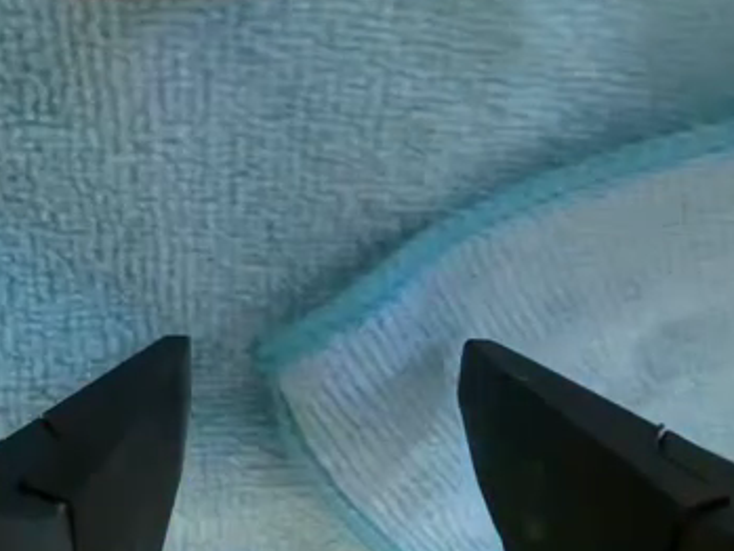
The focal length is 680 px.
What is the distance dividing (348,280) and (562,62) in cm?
4.2

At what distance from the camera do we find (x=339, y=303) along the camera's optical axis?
0.105 metres

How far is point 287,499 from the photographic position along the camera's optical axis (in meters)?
0.125

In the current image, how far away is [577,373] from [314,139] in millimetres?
64

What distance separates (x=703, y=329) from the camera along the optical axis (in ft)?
0.407

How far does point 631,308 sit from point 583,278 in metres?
0.012

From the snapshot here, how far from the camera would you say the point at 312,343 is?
4.22 inches

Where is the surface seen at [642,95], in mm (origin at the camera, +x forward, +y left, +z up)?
(99, -37, 25)

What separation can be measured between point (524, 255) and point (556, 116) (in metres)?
0.022

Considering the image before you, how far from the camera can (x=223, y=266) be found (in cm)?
9.9

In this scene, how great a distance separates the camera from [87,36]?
7.6cm

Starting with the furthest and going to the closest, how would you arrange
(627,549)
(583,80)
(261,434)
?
(261,434), (583,80), (627,549)

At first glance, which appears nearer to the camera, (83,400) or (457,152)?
(83,400)

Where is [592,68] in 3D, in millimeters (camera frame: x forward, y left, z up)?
(95, -29, 28)

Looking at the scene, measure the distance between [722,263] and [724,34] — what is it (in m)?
0.037

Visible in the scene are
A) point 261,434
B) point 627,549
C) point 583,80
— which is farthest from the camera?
point 261,434

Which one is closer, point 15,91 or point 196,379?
point 15,91

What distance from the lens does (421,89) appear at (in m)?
0.091

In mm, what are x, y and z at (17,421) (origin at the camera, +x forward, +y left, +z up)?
(105, 57, -24)

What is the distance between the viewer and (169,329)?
0.103m

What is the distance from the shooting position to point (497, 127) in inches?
3.79

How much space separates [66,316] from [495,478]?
66mm

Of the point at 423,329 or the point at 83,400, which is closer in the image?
the point at 83,400
